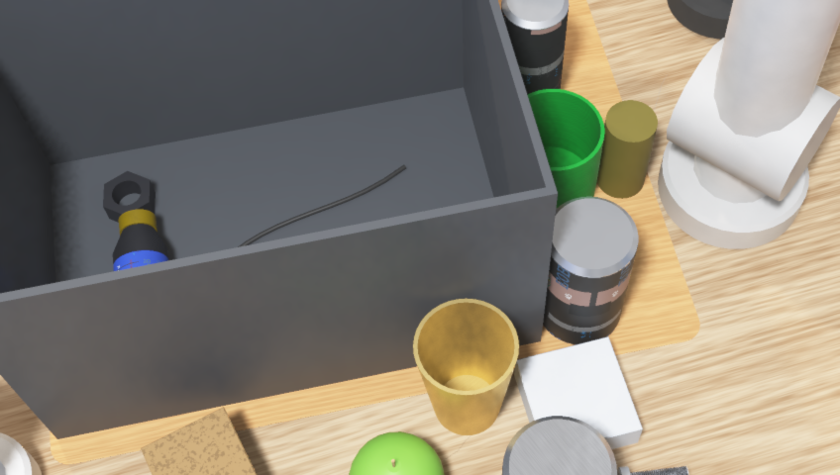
How do the nut located at [124, 189] and the can located at [588, 269] compare, which is closer to the camera?
Answer: can
For the log: distance between the cup located at [466, 362] and the cylinder located at [626, 148], in centimetres?
Answer: 21.0
Range to the point at [582, 458], in centimetres?
Answer: 76.4
what depth is the cylinder located at [626, 148] at
Give it in centimetres.
Answer: 92.5
